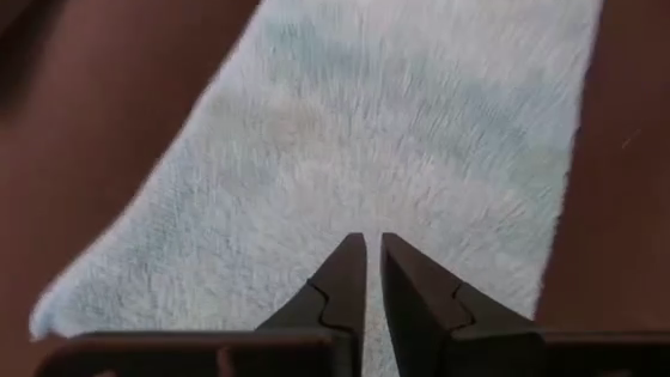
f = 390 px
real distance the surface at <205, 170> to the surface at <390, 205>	3.0in
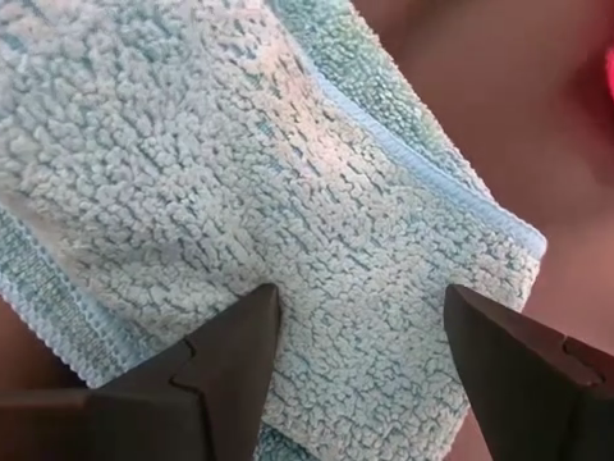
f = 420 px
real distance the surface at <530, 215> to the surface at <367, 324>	3.3in
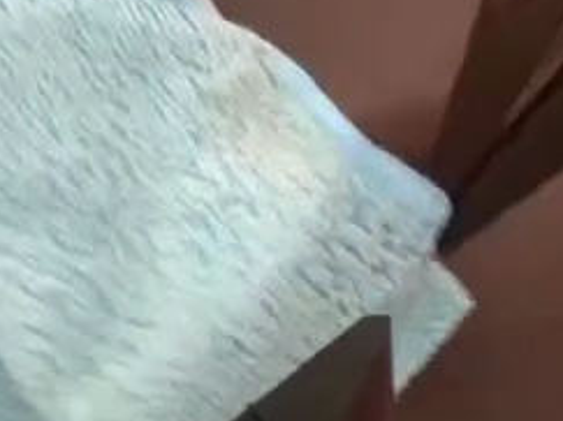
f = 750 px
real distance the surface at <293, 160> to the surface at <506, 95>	3.1in
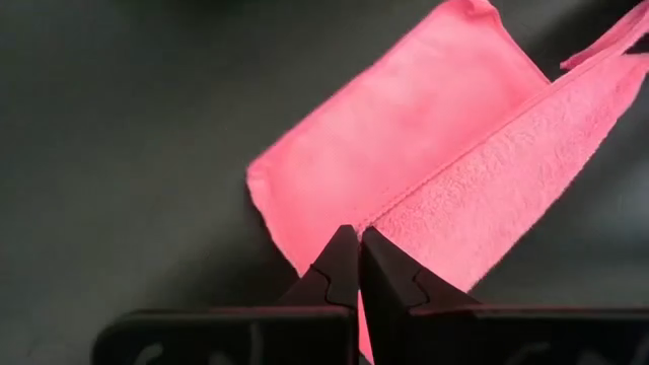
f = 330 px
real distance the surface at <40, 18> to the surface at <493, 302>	13.7in
